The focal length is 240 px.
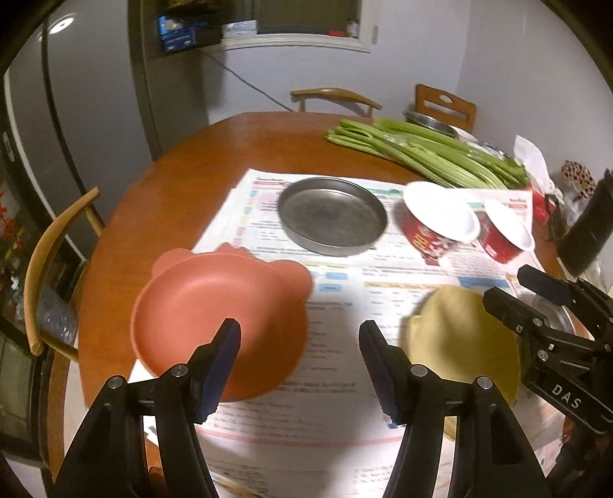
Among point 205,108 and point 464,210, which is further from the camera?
point 205,108

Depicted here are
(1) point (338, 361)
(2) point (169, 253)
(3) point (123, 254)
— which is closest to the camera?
(1) point (338, 361)

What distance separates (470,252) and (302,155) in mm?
336

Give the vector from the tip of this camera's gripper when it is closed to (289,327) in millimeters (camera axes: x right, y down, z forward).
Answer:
(-11, 19, 57)

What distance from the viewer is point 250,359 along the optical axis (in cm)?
17.8

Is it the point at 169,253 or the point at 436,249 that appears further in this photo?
the point at 436,249

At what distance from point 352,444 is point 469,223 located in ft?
0.914

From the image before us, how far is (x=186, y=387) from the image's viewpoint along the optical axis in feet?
0.216

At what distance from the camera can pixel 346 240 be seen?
277mm

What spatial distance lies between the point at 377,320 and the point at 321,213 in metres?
0.158

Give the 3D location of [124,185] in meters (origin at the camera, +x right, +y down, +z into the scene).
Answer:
(-0.746, -0.317, 0.747)

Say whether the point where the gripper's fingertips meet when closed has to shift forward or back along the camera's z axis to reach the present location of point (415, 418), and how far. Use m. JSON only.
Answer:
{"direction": "back", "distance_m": 0.079}

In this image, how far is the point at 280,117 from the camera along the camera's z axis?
0.576m

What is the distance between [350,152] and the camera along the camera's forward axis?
44.0cm

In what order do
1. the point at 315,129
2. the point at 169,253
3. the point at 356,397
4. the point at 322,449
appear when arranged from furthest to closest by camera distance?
the point at 315,129
the point at 169,253
the point at 356,397
the point at 322,449

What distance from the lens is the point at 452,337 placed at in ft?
0.638

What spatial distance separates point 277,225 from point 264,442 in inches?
9.25

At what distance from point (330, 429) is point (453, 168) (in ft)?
1.456

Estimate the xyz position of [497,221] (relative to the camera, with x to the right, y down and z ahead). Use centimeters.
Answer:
(32.2, -6.6, 28.9)

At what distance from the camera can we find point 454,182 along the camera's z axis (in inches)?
13.69

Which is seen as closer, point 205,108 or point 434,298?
point 434,298

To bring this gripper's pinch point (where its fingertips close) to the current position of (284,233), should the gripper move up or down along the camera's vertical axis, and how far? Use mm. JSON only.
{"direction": "up", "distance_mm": 68}

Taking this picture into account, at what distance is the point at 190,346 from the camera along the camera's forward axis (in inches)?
7.16

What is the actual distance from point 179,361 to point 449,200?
1.205ft

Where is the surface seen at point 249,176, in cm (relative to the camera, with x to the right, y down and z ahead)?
(-8.6, -13.7, 35.7)

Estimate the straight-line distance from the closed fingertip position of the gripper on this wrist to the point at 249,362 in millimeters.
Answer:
78

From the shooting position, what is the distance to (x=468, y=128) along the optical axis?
948 millimetres
